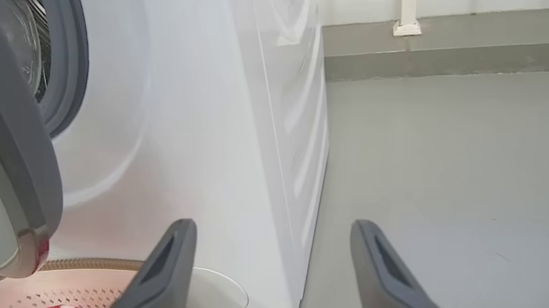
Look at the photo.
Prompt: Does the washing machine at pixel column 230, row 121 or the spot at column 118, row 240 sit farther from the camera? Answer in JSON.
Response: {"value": "spot at column 118, row 240"}

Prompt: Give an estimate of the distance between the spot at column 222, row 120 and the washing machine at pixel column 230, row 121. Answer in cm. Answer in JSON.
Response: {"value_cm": 0.7}

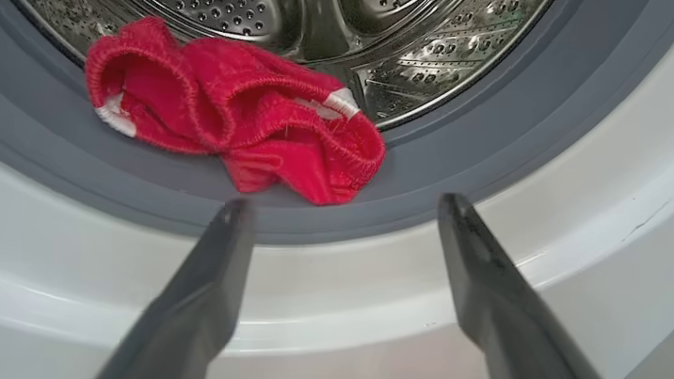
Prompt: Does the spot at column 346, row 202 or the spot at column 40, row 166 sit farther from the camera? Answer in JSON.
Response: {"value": "spot at column 346, row 202"}

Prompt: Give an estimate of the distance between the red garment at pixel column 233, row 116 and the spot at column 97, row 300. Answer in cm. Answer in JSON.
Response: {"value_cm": 11.6}

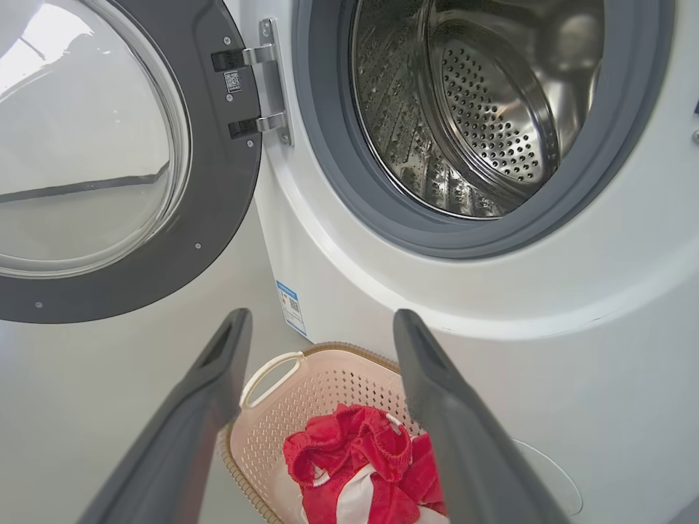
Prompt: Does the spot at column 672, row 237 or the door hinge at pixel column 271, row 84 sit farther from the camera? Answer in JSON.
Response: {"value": "door hinge at pixel column 271, row 84"}

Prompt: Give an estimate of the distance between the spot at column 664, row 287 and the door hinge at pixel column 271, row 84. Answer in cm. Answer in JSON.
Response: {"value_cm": 39.5}

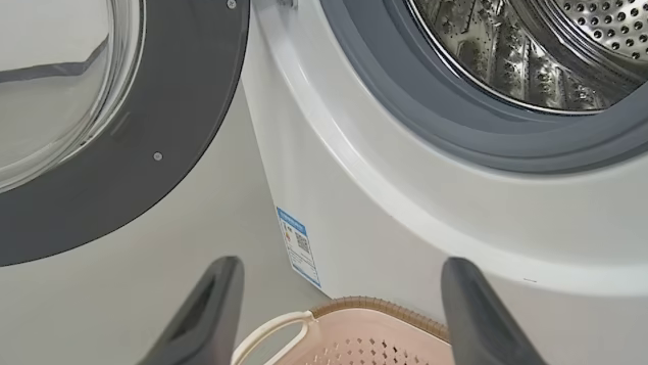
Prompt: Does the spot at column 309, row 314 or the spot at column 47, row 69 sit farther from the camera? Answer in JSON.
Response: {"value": "spot at column 309, row 314"}

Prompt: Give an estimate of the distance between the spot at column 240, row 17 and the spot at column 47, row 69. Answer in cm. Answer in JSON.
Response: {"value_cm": 15.4}

